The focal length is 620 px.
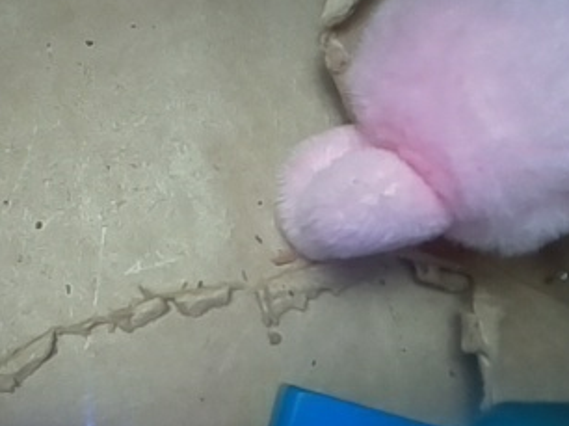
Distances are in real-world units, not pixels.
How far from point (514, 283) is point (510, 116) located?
44mm

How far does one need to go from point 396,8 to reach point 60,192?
6.0cm

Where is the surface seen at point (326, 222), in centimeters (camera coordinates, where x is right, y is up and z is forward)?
(0.5, -0.1, 8.1)

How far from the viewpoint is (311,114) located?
11.0 centimetres

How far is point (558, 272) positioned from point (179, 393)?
6.8 centimetres

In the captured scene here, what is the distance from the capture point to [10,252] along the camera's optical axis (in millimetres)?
97

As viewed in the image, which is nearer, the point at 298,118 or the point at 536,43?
the point at 536,43

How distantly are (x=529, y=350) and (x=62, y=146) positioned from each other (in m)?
0.09

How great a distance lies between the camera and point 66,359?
0.10 metres

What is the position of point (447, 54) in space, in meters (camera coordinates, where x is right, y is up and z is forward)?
(0.019, 0.019, 0.075)

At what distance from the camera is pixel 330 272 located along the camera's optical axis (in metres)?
0.10

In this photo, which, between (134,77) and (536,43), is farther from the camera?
(134,77)

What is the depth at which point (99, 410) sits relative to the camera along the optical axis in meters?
0.09

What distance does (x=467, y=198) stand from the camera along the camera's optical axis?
0.248 feet

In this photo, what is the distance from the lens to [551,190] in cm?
7.4

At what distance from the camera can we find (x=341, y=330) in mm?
103

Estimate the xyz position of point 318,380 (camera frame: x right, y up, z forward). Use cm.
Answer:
(0.6, -2.7, 10.1)

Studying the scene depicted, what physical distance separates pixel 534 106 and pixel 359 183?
0.02m

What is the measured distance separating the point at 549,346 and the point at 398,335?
2.5 cm

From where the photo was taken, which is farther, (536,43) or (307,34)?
(307,34)

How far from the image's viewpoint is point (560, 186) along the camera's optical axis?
0.07m
